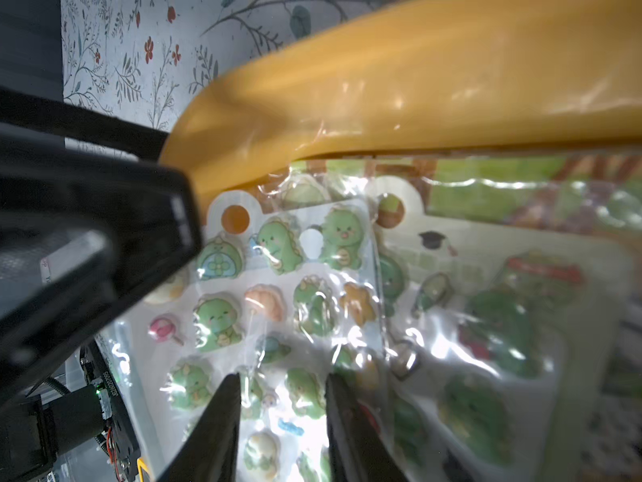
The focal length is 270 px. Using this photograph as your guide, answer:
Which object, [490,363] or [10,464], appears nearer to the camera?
[490,363]

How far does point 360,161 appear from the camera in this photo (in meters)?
0.079

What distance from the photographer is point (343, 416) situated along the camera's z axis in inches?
3.03

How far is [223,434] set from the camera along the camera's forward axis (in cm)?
6.6

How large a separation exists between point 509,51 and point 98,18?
36.8cm

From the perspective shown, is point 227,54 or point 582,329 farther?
point 227,54

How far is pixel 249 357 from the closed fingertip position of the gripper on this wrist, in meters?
0.021

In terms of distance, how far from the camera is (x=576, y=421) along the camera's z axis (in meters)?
0.063

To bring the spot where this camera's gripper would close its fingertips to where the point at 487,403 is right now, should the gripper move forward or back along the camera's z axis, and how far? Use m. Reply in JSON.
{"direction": "back", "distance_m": 0.023}

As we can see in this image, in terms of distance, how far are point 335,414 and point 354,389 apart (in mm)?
11

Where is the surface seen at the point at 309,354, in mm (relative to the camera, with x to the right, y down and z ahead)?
(-5, 37, 96)

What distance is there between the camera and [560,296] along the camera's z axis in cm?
6.3

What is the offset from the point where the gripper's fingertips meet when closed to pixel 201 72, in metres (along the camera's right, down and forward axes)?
(-0.063, -0.148, 0.064)

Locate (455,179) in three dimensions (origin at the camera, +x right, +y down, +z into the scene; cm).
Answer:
(3.1, -1.4, 6.8)

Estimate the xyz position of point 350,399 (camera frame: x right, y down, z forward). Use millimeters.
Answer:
(8, 44, 83)

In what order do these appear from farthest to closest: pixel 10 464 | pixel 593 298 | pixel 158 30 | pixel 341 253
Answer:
pixel 10 464 > pixel 158 30 > pixel 341 253 > pixel 593 298

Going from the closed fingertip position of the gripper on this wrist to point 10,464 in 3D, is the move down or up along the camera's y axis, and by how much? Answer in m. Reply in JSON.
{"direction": "down", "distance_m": 0.173}

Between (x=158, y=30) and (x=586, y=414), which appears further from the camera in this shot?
(x=158, y=30)

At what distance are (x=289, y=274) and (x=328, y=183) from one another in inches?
1.29

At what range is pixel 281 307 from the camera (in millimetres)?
99

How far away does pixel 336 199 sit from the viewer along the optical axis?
0.085m

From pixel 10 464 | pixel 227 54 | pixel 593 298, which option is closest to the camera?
pixel 593 298

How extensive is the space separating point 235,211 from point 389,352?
70mm

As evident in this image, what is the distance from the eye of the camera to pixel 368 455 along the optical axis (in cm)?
6.5

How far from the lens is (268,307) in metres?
0.102

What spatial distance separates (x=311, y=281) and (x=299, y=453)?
0.198 feet

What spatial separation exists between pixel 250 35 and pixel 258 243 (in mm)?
106
